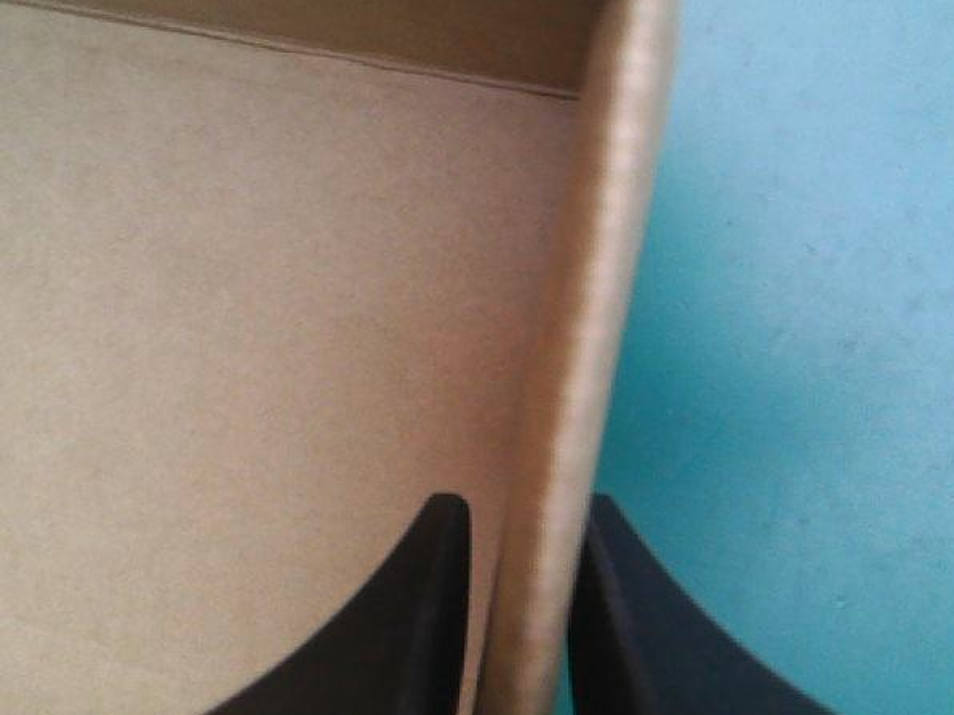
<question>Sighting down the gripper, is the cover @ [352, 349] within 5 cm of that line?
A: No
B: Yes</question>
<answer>B: Yes</answer>
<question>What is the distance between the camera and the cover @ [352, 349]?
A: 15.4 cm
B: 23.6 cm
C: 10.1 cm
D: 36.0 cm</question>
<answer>A: 15.4 cm</answer>
